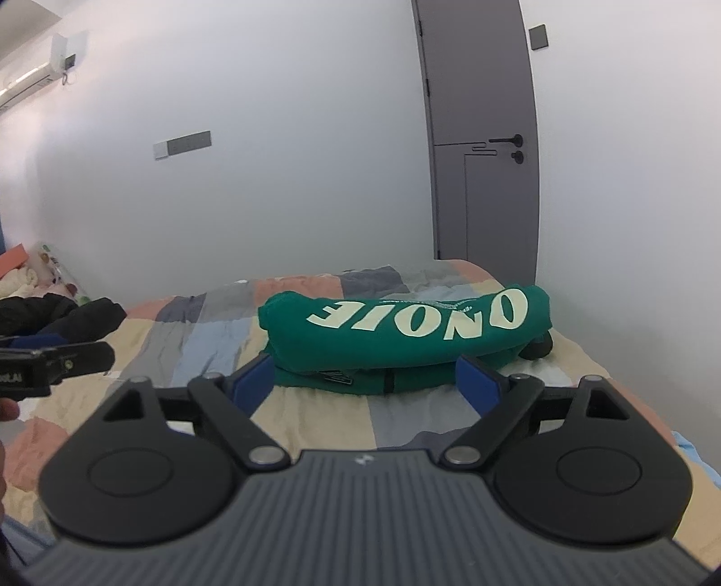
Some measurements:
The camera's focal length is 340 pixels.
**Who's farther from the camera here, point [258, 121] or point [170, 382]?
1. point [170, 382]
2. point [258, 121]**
2. point [258, 121]

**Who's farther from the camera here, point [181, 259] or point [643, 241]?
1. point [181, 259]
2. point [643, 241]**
1. point [181, 259]

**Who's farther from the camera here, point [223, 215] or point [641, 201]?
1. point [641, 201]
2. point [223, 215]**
2. point [223, 215]

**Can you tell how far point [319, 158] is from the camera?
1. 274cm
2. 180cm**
2. 180cm

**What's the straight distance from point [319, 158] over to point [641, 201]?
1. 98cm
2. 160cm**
2. 160cm

